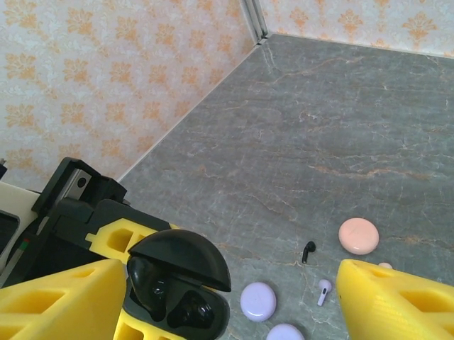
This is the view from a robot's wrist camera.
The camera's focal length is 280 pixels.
Operator: Of two statements, 'the tiny stemmed black earbud near 308,251 is left of the centre' and 'the tiny stemmed black earbud near 308,251 is right of the centre', which is false, the second or the first?
Robot: the first
Operator: In the camera's view, which way, left or right, should the tiny stemmed black earbud near 308,251 be pushed to move it away from the gripper?
Robot: right
Operator: Seen from the camera, would moving rightward make the gripper's sideways miss of the pale earbud near 323,289 worse?
Robot: no
